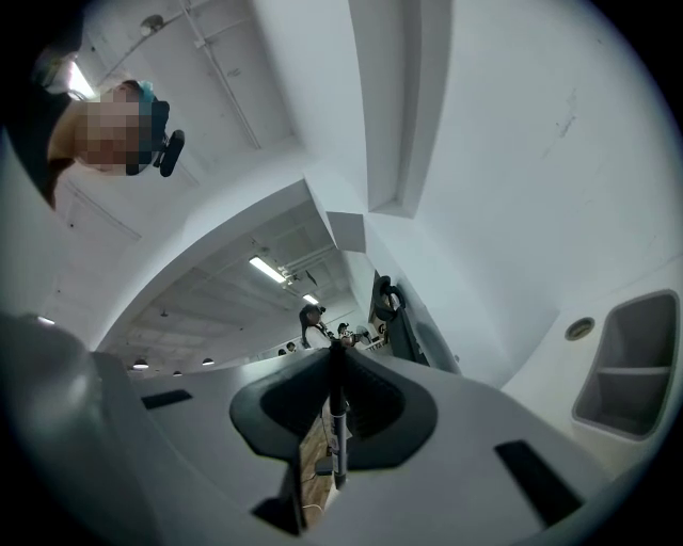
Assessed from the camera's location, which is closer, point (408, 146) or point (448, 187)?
point (448, 187)

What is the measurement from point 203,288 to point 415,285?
4.412 meters

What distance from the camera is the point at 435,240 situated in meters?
0.631

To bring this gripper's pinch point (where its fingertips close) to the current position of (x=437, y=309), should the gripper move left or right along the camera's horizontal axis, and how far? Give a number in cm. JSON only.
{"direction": "right", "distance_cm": 36.5}

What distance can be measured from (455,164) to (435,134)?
10.8 cm

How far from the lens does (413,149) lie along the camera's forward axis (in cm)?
46.7

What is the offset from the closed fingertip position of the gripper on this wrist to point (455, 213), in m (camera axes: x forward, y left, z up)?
(0.357, -0.389, 0.252)

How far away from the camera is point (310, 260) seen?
3.371m

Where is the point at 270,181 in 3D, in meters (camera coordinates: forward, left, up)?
(1.192, 0.609, 0.768)

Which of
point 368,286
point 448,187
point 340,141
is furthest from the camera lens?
point 368,286

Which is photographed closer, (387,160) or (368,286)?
(387,160)

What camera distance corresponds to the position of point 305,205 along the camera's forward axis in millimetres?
2548

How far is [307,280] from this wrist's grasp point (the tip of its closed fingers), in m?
4.351

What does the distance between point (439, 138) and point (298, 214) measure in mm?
2609

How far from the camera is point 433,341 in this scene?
61.2cm

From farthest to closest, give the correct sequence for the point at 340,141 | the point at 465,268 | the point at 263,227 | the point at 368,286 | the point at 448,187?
the point at 263,227 → the point at 368,286 → the point at 340,141 → the point at 465,268 → the point at 448,187

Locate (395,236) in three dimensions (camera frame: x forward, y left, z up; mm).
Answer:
(699, -239, 164)

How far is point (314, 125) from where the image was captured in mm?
799

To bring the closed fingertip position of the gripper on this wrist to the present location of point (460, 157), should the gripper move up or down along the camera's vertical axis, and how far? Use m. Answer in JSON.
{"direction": "up", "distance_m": 0.370}

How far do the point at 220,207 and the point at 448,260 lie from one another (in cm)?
175.4

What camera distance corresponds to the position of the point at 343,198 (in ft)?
2.752

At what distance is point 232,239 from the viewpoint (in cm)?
127.7

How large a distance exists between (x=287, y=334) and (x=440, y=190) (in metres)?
6.116

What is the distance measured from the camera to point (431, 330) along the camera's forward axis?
591mm

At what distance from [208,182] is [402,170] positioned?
7.113ft

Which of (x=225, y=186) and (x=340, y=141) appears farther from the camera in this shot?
(x=225, y=186)

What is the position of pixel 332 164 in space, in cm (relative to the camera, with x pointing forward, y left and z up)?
(92.3, 6.5, 69.4)
